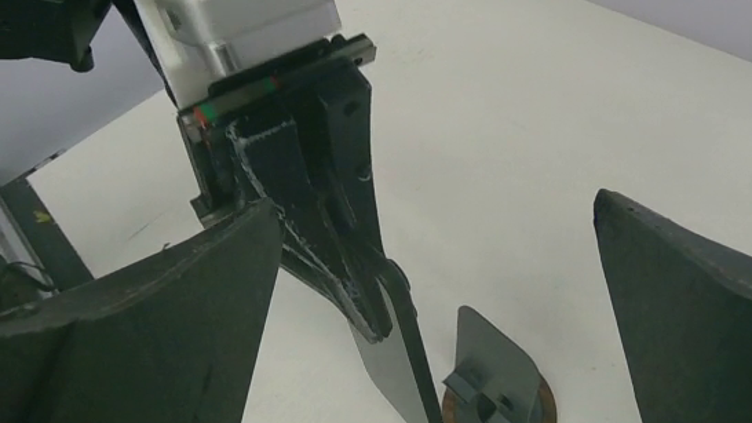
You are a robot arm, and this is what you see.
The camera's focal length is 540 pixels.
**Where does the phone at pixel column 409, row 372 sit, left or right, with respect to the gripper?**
Left

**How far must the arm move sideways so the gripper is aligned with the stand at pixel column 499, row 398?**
Right 4 cm

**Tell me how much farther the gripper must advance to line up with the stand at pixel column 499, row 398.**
~2 cm

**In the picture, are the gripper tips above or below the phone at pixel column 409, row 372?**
Above

